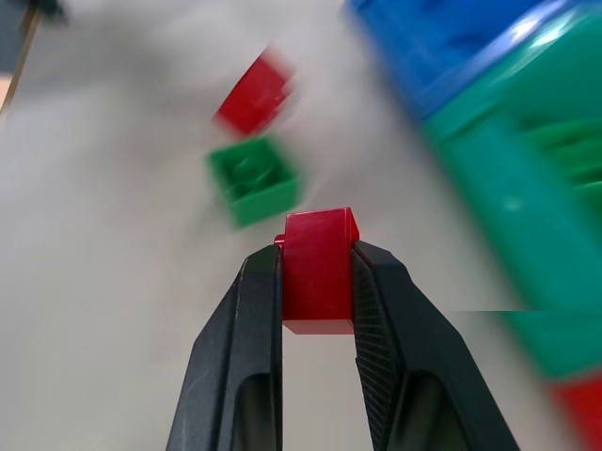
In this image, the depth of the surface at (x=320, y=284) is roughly 0.09 m.
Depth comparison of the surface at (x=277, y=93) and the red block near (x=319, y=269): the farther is the surface at (x=277, y=93).
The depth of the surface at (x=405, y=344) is 0.06 m.
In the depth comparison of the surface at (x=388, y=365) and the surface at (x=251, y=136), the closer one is the surface at (x=388, y=365).
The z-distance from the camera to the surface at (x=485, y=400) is 0.06 m.
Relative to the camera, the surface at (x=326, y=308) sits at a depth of 0.09 m.
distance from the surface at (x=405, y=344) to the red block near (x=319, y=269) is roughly 0.03 m
